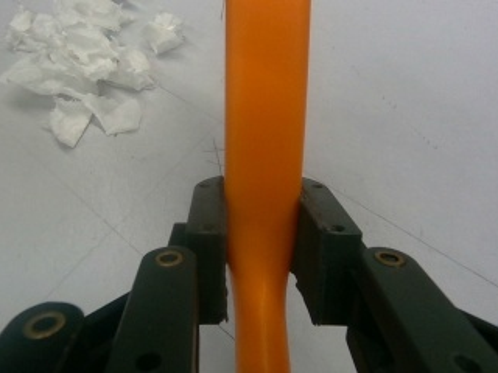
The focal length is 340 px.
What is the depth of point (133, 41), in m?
0.264
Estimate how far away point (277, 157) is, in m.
0.088
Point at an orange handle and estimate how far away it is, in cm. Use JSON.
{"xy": [266, 22], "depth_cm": 8.1}
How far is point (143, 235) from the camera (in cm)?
18.3
